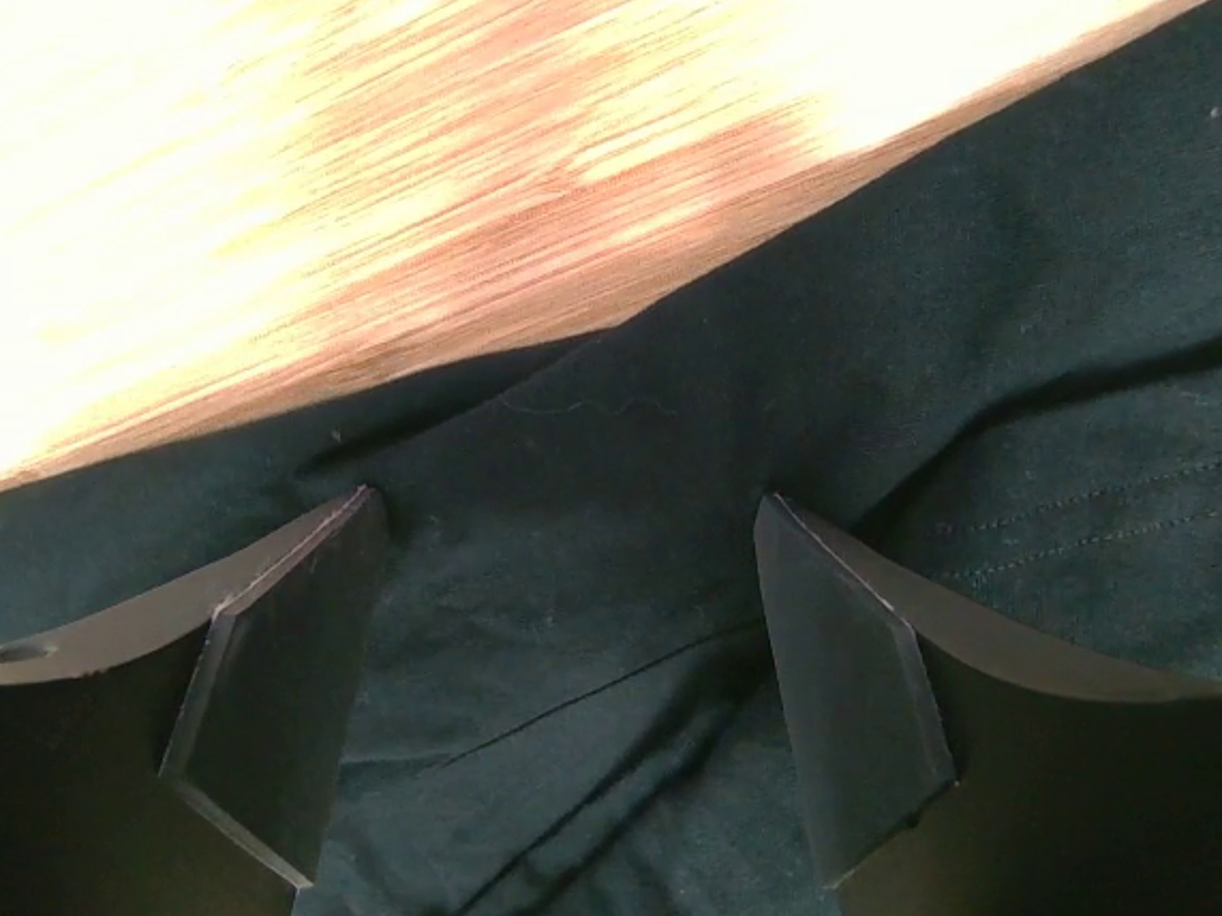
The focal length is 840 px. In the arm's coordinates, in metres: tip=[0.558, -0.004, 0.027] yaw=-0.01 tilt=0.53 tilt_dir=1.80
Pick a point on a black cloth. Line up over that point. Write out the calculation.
Black cloth: at (994, 362)
Going straight down, the gripper lands at: (565, 511)
Offset right in the picture: about 0.069 m
Offset up in the picture: about 0.031 m
Picture right, in the arm's axes = (cos(yaw), sin(yaw)) = (cos(-0.01), sin(-0.01)) = (1.000, -0.010)
Picture up, in the arm's axes = (-sin(yaw), cos(yaw)) = (0.010, 1.000)
Move = offset right * picture right + offset up * picture up = 0.069 * (1.000, -0.010) + 0.031 * (0.010, 1.000) = (0.069, 0.030) m
New position = tip + move = (0.558, -0.004) + (0.069, 0.030) = (0.627, 0.026) m
Distance to move = sqrt(0.069^2 + 0.030^2) = 0.075 m
Lined up before the move (within 0.02 m)? 0.075 >= 0.02, so no
